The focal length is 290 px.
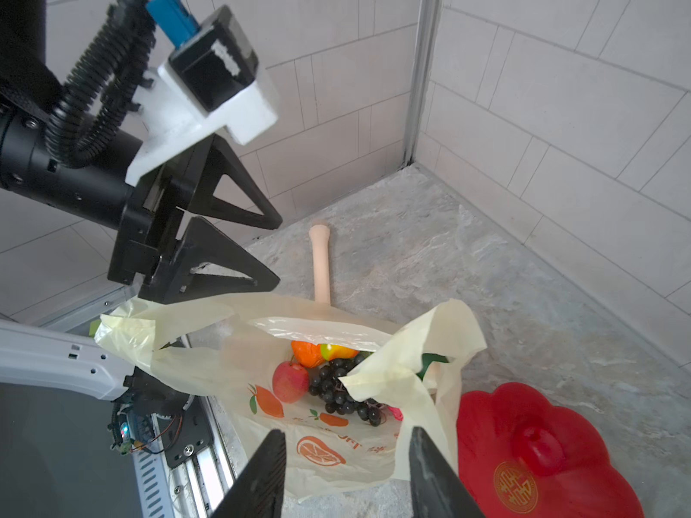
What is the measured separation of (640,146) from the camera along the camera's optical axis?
0.44m

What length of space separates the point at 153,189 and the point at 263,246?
0.53 meters

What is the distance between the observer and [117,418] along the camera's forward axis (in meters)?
0.47

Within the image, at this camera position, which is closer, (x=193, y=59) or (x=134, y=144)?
(x=193, y=59)

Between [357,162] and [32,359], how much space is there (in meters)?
0.72

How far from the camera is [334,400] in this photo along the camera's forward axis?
0.45 metres

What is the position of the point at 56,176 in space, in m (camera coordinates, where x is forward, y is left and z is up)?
(0.167, 0.165, 0.044)

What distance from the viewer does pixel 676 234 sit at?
0.45 metres

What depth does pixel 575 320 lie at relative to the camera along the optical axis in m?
0.55

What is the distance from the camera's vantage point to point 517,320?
560mm

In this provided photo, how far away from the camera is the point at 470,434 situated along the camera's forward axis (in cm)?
43.9

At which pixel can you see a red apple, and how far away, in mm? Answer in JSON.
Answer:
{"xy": [289, 381], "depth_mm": 460}

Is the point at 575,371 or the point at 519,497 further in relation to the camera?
the point at 575,371

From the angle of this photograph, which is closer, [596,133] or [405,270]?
[596,133]

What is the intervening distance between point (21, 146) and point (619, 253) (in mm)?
754

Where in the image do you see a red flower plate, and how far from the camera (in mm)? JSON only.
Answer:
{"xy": [546, 452], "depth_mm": 400}

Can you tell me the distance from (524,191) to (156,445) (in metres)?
0.81

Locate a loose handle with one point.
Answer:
(393, 372)

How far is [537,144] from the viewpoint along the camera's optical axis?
55.8cm

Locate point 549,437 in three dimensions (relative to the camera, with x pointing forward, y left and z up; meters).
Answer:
(0.413, -0.296, -0.242)
